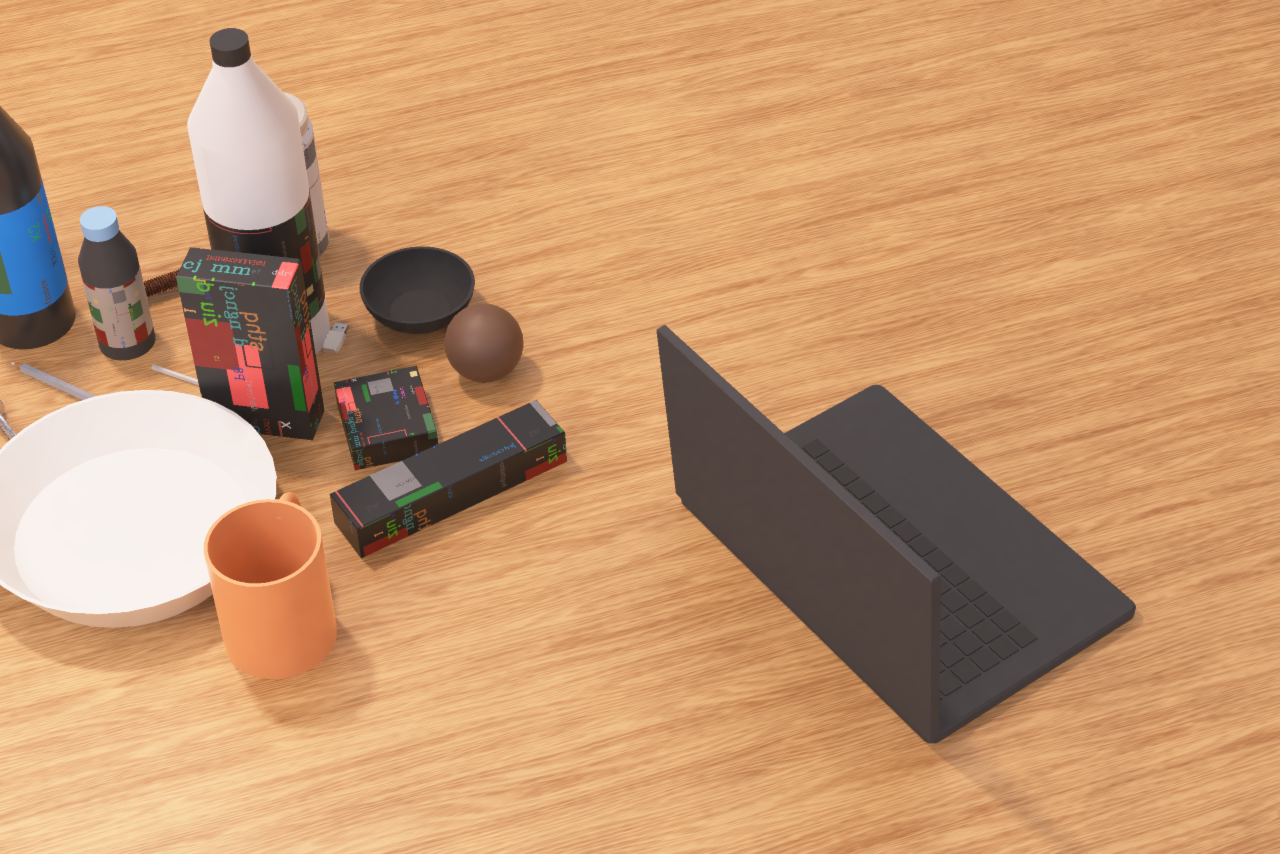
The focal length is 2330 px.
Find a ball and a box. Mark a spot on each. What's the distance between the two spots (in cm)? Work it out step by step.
Ball: pixel (483, 343), depth ~ 193.0 cm
Box: pixel (385, 417), depth ~ 191.2 cm
Difference in the image plane ~ 10.0 cm
Depth difference = 193.0 - 191.2 = 1.8 cm
Total distance = sqrt(difference in the image plane**2 + depth difference**2) = sqrt(10.0**2 + 1.8**2) = 10.2 cm
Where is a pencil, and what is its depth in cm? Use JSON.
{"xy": [53, 381], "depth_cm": 197.5}
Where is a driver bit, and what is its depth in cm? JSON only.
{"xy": [175, 374], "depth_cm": 198.4}
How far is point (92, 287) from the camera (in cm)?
194.8
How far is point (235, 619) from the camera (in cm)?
171.4
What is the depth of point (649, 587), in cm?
181.3
